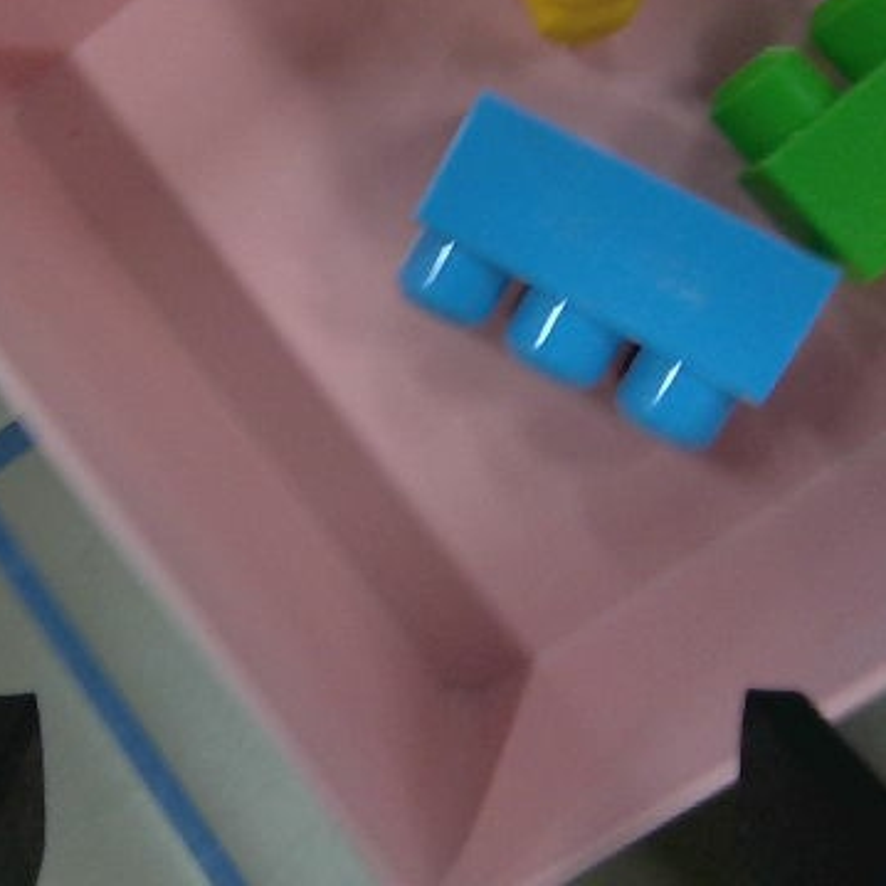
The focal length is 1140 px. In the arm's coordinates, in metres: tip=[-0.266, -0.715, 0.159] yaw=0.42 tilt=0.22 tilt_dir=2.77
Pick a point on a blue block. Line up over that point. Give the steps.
Blue block: pixel (623, 257)
Where the gripper would land: (447, 524)
Offset right in the image: about 0.046 m
Offset up in the image: about 0.071 m
Image right, in the arm's axes = (cos(yaw), sin(yaw)) = (cos(0.42), sin(0.42)) = (0.913, 0.408)
Image up, in the arm's axes = (-sin(yaw), cos(yaw)) = (-0.408, 0.913)
Move = offset right * image right + offset up * image up = 0.046 * (0.913, 0.408) + 0.071 * (-0.408, 0.913) = (0.013, 0.084) m
Goal = tip + move = (-0.266, -0.715) + (0.013, 0.084) = (-0.253, -0.631) m
Distance to move = sqrt(0.013^2 + 0.084^2) = 0.085 m
Lined up before moving (within 0.02 m)? 0.085 >= 0.02, so no
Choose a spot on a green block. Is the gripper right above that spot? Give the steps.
Green block: pixel (869, 169)
Where the gripper would land: (447, 524)
Offset right in the image: about 0.104 m
Offset up in the image: about 0.090 m
Image right, in the arm's axes = (cos(yaw), sin(yaw)) = (cos(0.42), sin(0.42)) = (0.913, 0.408)
Image up, in the arm's axes = (-sin(yaw), cos(yaw)) = (-0.408, 0.913)
Move = offset right * image right + offset up * image up = 0.104 * (0.913, 0.408) + 0.090 * (-0.408, 0.913) = (0.058, 0.125) m
Goal = tip + move = (-0.266, -0.715) + (0.058, 0.125) = (-0.208, -0.590) m
Distance to move = sqrt(0.058^2 + 0.125^2) = 0.138 m
Lined up (within 0.02 m)? 0.138 >= 0.02, so no
